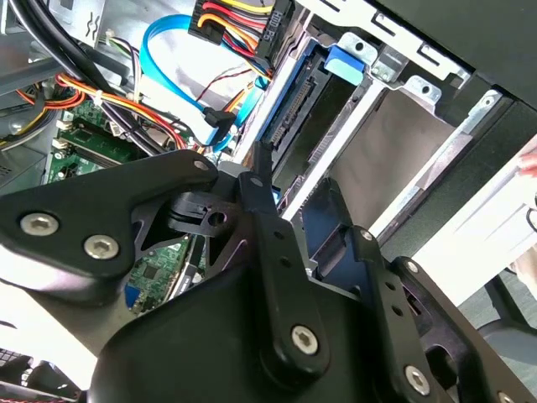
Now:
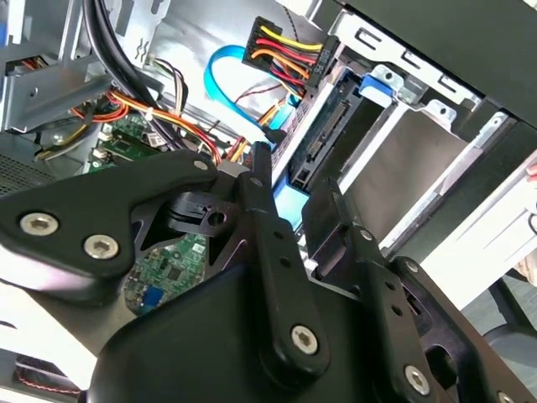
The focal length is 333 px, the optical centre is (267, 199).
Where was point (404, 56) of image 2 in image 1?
[374, 20]
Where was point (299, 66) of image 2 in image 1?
[248, 34]
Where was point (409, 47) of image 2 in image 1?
[381, 8]
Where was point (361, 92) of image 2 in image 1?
[327, 67]
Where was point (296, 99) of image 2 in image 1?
[265, 81]
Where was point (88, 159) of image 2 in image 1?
[51, 150]
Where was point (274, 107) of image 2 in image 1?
[243, 90]
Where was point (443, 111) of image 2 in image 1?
[425, 89]
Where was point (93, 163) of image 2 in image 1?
[55, 154]
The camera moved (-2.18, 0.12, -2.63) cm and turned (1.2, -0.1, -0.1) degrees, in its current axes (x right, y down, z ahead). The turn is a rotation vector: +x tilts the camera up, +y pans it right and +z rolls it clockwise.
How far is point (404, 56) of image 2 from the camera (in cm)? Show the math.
Same point in image 1: (374, 20)
Lens distortion: small
Without the rotation = (374, 20) rotated by (-1.2, 0.1, 0.1) degrees = (374, 29)
Parallax in x = 374 − 404 = -30 px
Pixels from centre = 374 − 267 = 107 px
Depth = (focal length × move right − pixels from centre × move ahead) ÷ parallax = (333 × (-2.18) − 107 × (-2.63)) ÷ (-30) = (-725.94 − (-281.41)) ÷ (-30) = -444.53 ÷ (-30) = 14.8 cm
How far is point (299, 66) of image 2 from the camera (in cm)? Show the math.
Same point in image 1: (248, 34)
Lens distortion: small
Without the rotation = (248, 34) rotated by (-1.2, 0.1, 0.1) degrees = (249, 43)
Parallax in x = 249 − 299 = -50 px
Pixels from centre = 249 − 267 = -18 px
Depth = (focal length × move right − pixels from centre × move ahead) ÷ parallax = (333 × (-2.18) − (-18) × (-2.63)) ÷ (-50) = (-725.94 − 47.34) ÷ (-50) = -773.28 ÷ (-50) = 15.5 cm
